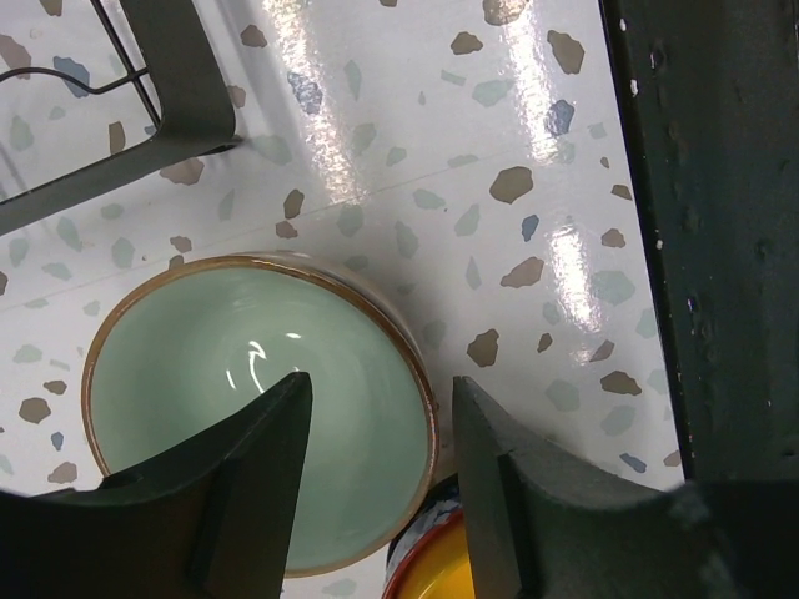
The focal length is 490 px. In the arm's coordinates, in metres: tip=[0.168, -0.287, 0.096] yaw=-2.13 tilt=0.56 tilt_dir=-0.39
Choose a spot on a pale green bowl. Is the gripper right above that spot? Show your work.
Pale green bowl: pixel (212, 331)
Where the gripper would land: (406, 303)
Error right in the picture ≈ -0.075 m
Error up in the picture ≈ -0.002 m
Picture right, in the arm's axes = (cos(yaw), sin(yaw)) = (cos(-2.13), sin(-2.13)) = (-0.531, -0.848)
Picture up, in the arm's axes = (-sin(yaw), cos(yaw)) = (0.848, -0.531)
Move = error right * picture right + error up * picture up = -0.075 * (-0.531, -0.848) + (-0.002) * (0.848, -0.531) = (0.038, 0.065) m
Target = tip + move = (0.168, -0.287) + (0.038, 0.065) = (0.206, -0.222) m
Distance to move = sqrt(0.038^2 + 0.065^2) = 0.075 m
Lined up (within 0.02 m)? 0.075 >= 0.02, so no
